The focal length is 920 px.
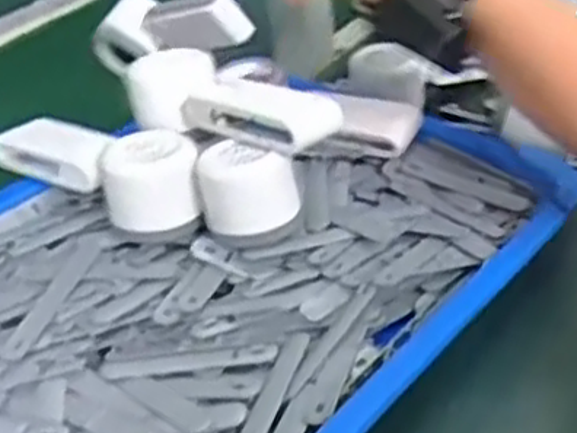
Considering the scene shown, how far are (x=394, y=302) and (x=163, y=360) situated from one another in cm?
13.7

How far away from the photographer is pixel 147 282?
566 mm

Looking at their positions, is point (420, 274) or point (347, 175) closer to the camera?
point (420, 274)

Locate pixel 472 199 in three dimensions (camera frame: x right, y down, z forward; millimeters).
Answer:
(125, -12, 612)

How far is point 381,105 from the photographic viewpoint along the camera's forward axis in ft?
2.167

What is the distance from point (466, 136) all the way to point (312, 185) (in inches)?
4.71

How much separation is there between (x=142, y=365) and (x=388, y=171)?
0.756 ft

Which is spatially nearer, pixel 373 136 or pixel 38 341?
pixel 38 341

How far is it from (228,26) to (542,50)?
31.3cm

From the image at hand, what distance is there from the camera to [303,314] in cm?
53.5

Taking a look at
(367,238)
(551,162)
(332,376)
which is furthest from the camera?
(551,162)

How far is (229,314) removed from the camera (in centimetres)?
54.0

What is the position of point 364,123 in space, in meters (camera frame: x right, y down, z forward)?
(0.055, -0.067, 0.654)

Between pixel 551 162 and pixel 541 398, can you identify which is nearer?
pixel 541 398

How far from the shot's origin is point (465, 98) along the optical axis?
755 mm

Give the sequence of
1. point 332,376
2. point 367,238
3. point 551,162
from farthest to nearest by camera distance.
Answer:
point 551,162
point 367,238
point 332,376

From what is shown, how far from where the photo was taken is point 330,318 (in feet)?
1.746

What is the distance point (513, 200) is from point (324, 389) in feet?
0.692

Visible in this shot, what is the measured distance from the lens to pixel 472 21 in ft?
1.738

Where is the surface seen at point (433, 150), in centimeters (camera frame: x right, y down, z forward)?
(10.4, -4.7, 65.1)

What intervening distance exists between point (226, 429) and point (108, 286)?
0.134 meters

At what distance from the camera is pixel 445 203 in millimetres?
608

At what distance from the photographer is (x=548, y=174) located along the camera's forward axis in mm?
626
